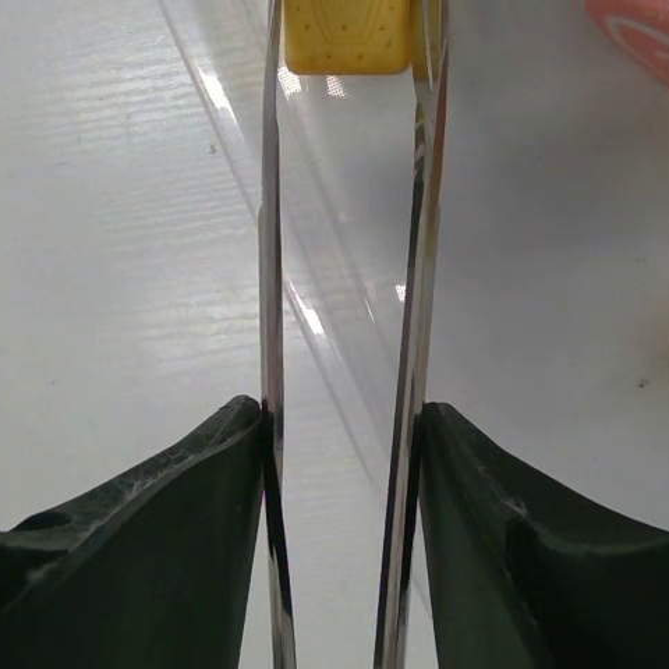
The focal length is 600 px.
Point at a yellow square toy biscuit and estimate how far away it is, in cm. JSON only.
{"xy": [349, 35], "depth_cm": 16.9}
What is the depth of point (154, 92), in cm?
18.9
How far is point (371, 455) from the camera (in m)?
0.241
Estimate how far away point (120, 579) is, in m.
0.057
